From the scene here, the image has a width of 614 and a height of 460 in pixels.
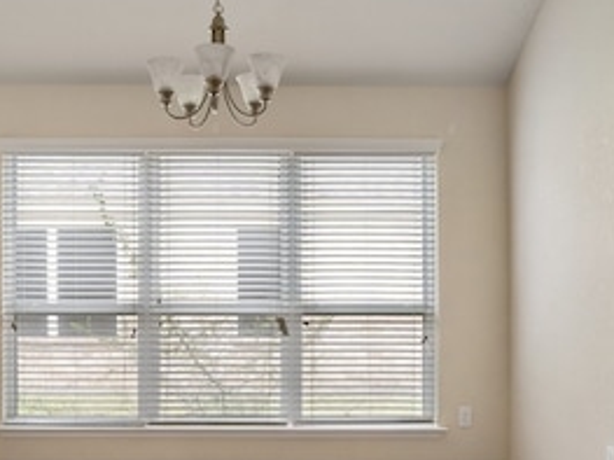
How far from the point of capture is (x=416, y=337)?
5.61m

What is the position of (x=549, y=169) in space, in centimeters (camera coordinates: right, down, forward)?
(128, -31, 492)

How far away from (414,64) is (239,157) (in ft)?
3.91

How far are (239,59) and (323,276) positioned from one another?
1.42m

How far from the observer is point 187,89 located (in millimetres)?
3629

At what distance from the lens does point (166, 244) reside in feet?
17.9

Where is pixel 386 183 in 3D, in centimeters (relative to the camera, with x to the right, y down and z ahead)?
(48, -28, 565)

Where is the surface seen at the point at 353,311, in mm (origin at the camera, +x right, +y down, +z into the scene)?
(281, 513, 5547)

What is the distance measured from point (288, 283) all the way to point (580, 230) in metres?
1.82

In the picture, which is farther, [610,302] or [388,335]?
[388,335]

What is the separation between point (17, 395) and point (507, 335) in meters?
3.06

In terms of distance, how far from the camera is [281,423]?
214 inches

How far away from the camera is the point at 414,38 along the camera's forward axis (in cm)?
533

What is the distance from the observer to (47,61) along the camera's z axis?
5249 mm

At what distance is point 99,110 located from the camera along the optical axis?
5445 millimetres

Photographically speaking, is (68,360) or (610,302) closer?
(610,302)

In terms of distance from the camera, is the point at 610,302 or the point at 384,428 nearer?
the point at 610,302

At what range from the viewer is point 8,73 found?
5.30 m

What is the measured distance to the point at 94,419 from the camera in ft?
17.5

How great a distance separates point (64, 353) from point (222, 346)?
3.24 feet

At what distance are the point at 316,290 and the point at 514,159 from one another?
1.42 metres
